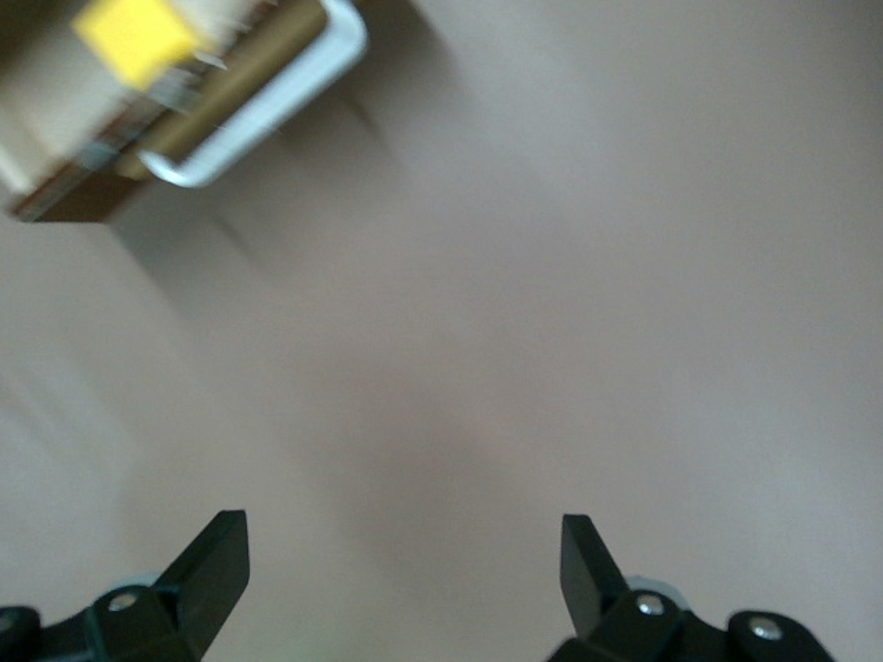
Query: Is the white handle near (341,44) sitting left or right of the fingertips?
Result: left
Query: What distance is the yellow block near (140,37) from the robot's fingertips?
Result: 36.4 centimeters
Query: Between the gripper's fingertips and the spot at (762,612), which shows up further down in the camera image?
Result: the spot at (762,612)
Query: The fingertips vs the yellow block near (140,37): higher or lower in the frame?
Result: lower
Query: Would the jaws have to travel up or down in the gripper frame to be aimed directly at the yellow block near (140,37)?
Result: up
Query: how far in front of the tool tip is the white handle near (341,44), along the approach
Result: 21.9 centimeters
